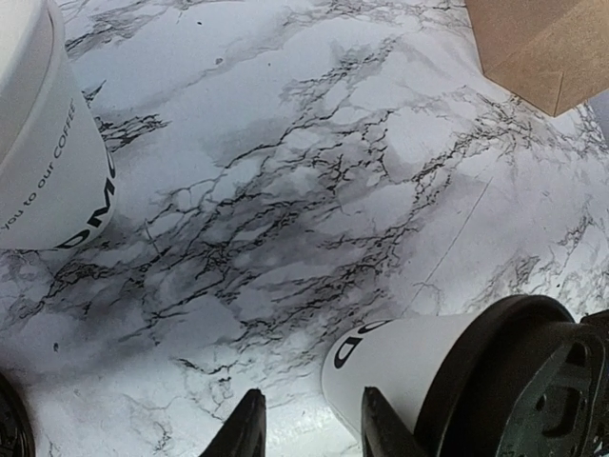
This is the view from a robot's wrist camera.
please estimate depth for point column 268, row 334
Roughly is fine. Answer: ~17 centimeters
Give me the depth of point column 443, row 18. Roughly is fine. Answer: ~26 centimeters
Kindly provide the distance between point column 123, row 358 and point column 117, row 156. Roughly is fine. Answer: ~11 centimeters
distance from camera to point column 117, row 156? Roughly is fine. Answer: ~16 centimeters
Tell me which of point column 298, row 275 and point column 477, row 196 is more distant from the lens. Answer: Point column 477, row 196
